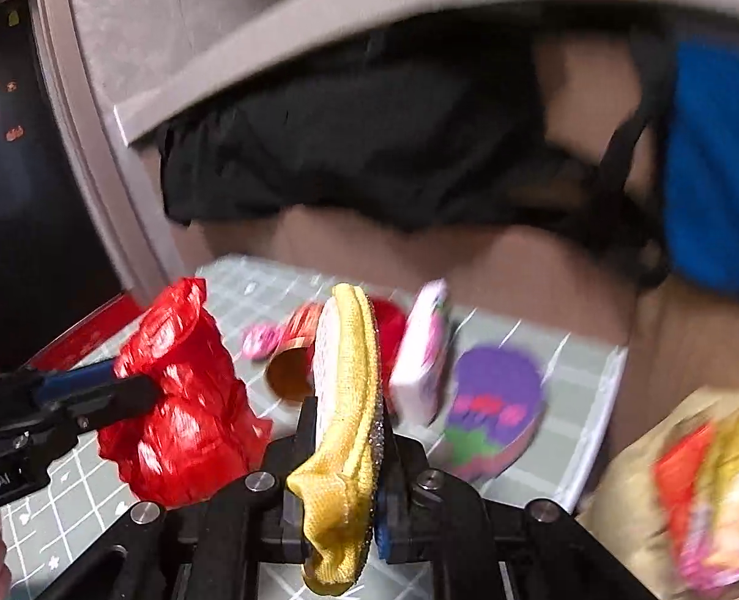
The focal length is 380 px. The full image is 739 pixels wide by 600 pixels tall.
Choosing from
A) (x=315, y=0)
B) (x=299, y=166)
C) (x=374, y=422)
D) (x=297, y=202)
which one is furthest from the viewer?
(x=297, y=202)

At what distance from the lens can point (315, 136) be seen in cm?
33.8

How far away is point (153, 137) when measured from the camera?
0.66m

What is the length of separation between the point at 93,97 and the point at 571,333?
3.238 feet

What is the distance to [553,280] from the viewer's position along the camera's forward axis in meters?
0.30

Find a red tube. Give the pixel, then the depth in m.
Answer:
(293,360), 0.293 m

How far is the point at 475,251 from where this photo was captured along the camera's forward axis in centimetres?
33.8

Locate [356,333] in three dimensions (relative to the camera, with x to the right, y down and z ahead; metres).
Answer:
(-0.003, 0.009, 0.095)

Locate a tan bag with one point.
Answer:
[724, 507]

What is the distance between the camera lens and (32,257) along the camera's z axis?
1.47m

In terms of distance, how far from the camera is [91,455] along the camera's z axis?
0.953 feet

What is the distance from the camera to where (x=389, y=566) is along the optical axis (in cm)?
18.4

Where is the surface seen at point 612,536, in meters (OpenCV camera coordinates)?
(0.151, 0.140, 0.158)

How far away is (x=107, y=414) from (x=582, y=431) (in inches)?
11.22

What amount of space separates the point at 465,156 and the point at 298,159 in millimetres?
178

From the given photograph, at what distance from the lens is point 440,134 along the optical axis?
0.878 feet

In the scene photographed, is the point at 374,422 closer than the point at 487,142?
Yes

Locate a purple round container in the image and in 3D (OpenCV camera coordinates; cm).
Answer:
(498, 409), at (8.6, 7.2, 23.2)

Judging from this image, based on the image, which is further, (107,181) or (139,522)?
(107,181)

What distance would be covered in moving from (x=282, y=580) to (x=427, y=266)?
1.027 feet
